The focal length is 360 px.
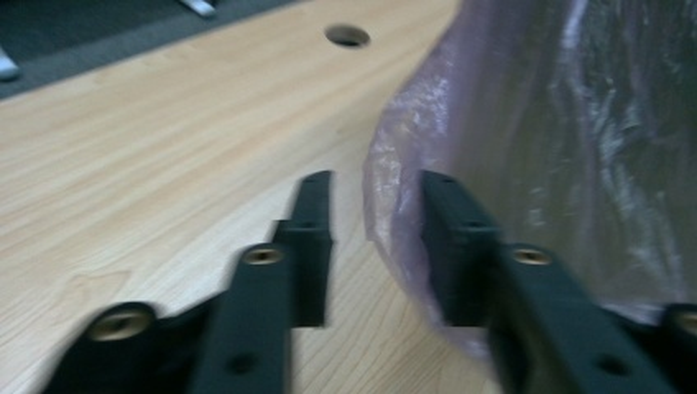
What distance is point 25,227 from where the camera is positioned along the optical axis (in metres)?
0.20

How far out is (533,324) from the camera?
0.191 feet

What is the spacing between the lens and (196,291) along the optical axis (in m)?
0.19

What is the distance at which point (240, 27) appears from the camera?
36.6 centimetres

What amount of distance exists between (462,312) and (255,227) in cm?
16.2

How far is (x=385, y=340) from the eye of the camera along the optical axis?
19.1 cm

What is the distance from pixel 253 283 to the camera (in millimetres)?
65

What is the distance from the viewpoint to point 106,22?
1.45 metres

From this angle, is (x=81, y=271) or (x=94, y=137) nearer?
(x=81, y=271)

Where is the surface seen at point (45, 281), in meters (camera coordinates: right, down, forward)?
(-0.158, 0.044, 0.185)

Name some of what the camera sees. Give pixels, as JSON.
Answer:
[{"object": "loose bag", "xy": [576, 123]}]

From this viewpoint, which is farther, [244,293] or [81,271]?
[81,271]

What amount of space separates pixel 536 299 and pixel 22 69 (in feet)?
5.53

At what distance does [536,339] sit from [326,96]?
0.939 feet

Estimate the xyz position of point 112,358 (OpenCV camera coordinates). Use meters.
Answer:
(-0.036, 0.024, 0.053)

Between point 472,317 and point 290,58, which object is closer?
point 472,317

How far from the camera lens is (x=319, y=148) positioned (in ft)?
0.90
